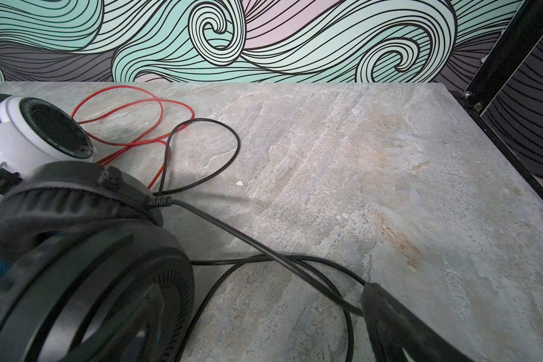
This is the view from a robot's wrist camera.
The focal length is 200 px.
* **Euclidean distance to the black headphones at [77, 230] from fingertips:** 3.9 inches.
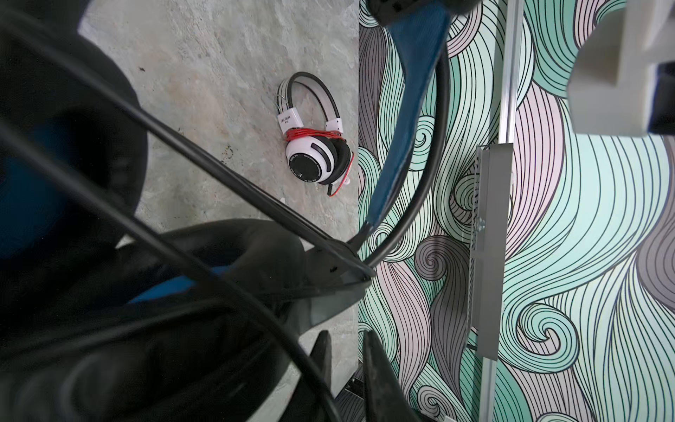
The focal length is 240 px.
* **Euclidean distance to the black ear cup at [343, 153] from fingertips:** 17.4 inches.
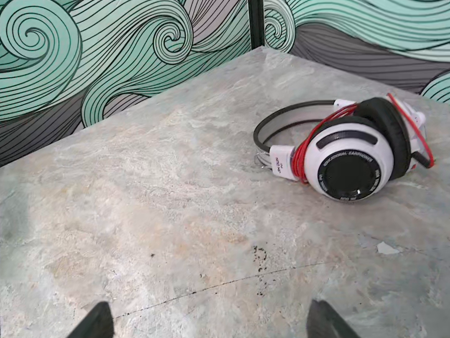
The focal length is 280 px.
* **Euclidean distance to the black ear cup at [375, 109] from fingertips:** 13.5 inches.
